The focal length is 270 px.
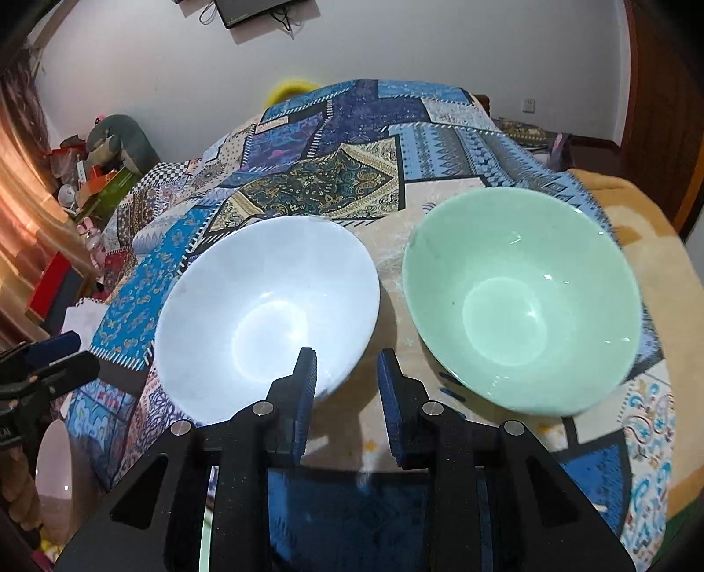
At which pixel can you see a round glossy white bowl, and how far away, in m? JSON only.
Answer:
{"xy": [266, 317], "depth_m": 0.186}

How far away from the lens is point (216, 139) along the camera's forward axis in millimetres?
1189

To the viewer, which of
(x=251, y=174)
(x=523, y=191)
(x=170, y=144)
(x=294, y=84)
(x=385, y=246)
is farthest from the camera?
(x=170, y=144)

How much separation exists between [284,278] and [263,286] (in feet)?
0.06

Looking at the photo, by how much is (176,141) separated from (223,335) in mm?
1574

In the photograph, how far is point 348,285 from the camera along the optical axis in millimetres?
156

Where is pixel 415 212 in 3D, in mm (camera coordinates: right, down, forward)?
(56, -64, 204)

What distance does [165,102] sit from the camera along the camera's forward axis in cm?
93.5

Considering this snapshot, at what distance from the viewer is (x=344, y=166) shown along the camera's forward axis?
327 millimetres

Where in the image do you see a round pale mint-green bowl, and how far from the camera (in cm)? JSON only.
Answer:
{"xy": [521, 299], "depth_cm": 14.7}

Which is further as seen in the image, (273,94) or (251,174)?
(273,94)

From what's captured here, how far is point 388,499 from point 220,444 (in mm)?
83

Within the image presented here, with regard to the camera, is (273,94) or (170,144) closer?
(273,94)

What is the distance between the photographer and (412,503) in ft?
0.31

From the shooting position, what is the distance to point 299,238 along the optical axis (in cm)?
17.9

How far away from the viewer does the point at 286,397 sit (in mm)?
85

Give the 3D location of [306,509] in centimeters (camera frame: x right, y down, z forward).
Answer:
(-1.9, 10.6, 10.1)

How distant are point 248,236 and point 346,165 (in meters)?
0.20

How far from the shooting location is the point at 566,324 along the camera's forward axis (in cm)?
12.3
